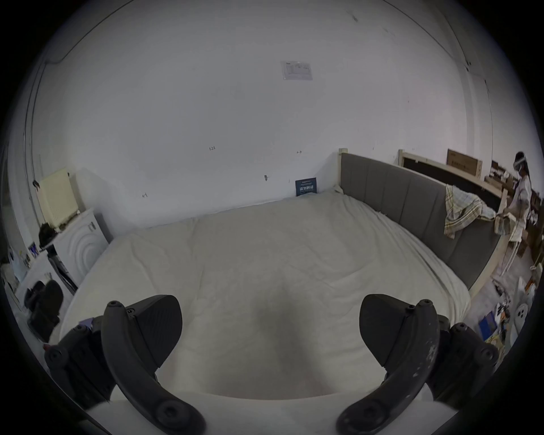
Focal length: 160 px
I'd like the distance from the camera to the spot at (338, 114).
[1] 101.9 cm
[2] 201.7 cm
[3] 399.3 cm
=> 1
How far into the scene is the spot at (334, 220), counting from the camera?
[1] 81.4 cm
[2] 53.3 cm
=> 1
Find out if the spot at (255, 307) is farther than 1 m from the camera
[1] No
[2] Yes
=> 1
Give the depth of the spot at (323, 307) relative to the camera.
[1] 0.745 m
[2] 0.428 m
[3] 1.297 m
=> 2
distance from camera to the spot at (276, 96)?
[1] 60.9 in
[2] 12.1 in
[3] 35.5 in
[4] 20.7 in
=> 3
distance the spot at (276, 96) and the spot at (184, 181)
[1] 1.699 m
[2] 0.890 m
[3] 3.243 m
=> 2
